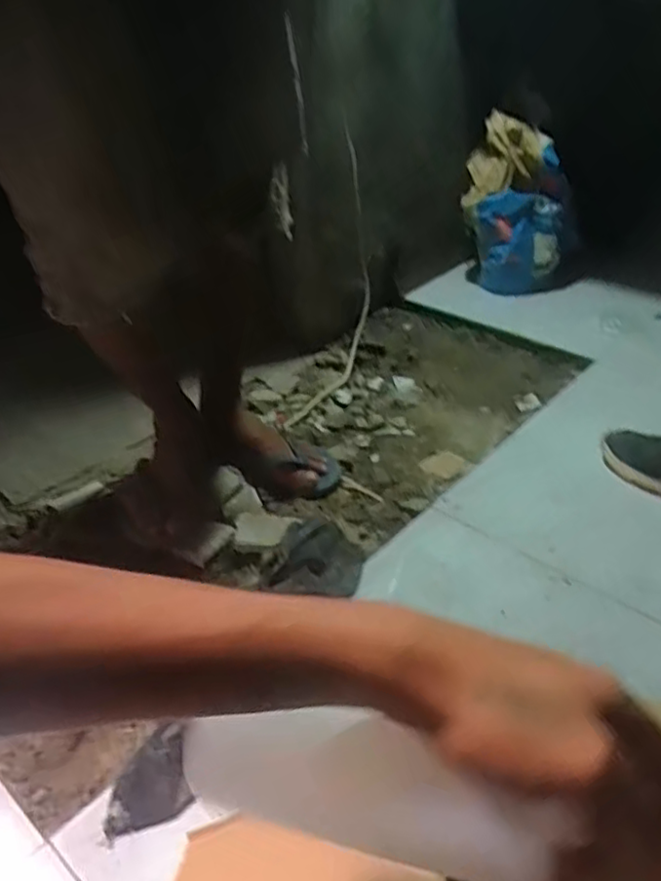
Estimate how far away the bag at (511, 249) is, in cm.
154.9
